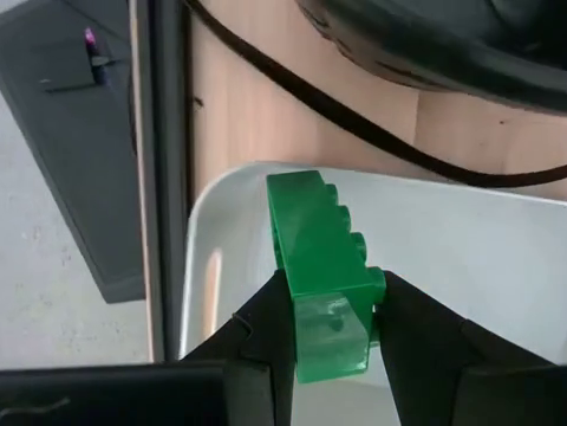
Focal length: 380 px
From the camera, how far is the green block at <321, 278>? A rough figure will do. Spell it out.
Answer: three inches
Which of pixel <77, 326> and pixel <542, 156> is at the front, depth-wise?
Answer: pixel <542, 156>
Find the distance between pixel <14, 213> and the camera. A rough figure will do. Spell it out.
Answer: forty-five inches
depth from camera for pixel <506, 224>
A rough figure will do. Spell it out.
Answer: seven inches
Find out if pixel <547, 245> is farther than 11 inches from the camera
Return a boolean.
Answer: false
